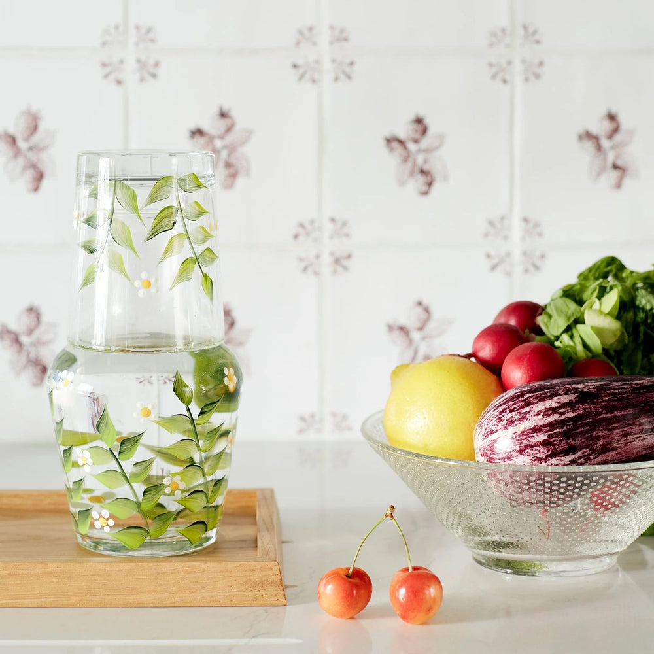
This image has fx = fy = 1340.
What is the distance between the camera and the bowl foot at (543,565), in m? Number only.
0.651
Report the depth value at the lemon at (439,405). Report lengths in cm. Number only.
65.4
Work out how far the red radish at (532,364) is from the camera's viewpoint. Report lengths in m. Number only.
0.650
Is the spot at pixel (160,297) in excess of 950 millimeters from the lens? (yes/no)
No
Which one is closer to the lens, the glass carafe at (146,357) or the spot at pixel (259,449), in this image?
glass carafe at (146,357)
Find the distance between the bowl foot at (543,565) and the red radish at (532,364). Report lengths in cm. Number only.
9.7
